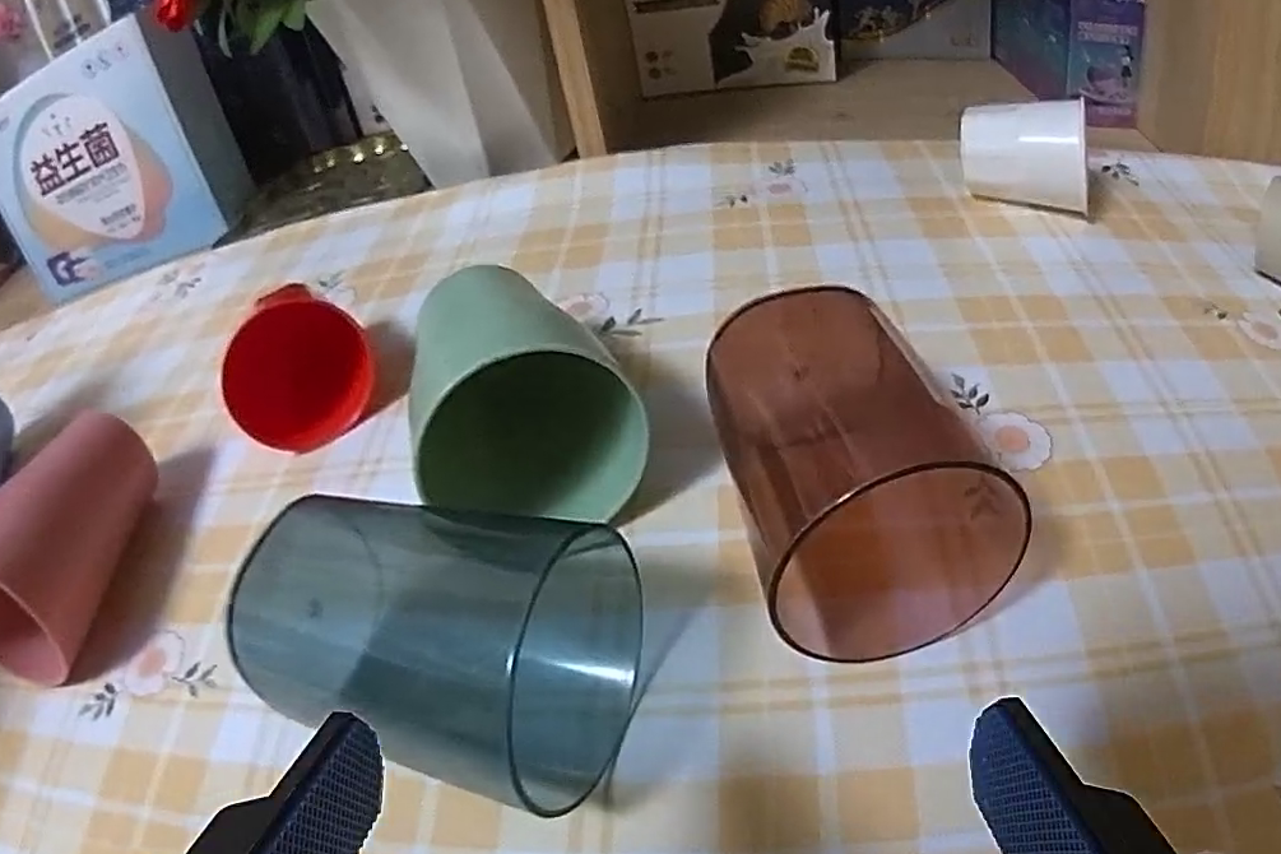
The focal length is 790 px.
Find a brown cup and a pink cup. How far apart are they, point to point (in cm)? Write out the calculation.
Brown cup: at (883, 520), depth ≈ 19.6 cm
Pink cup: at (27, 571), depth ≈ 21.1 cm
Gap across the image ≈ 28.2 cm
Depth gap = 21.1 - 19.6 = 1.5 cm
Distance = √(gap across the image² + depth gap²) = √(28.2² + 1.5²) = 28.2 cm
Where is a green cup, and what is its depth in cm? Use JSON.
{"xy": [529, 422], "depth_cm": 27.3}
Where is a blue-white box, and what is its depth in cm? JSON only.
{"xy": [111, 163], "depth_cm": 52.3}
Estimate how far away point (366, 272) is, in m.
0.422
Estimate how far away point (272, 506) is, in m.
0.291
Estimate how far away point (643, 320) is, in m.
0.336
